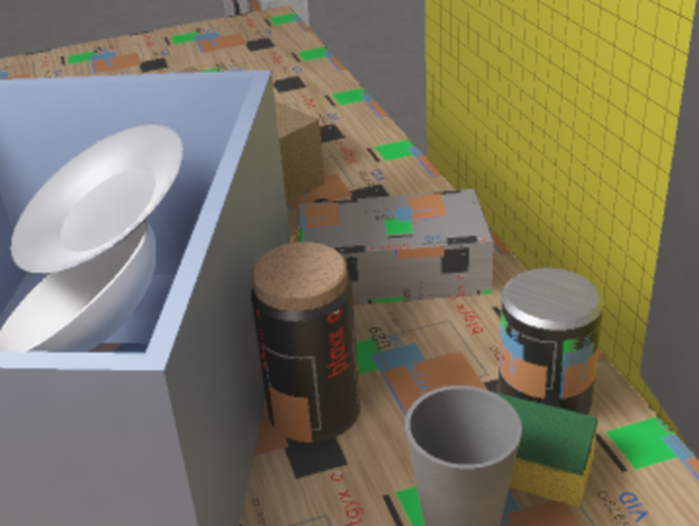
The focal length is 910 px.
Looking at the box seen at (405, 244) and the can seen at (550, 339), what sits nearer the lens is the can.
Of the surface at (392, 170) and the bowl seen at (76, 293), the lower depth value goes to the bowl seen at (76, 293).
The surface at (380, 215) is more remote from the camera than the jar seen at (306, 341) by 225 mm.
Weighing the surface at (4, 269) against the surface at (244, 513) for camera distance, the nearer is the surface at (244, 513).
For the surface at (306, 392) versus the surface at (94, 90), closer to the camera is the surface at (306, 392).
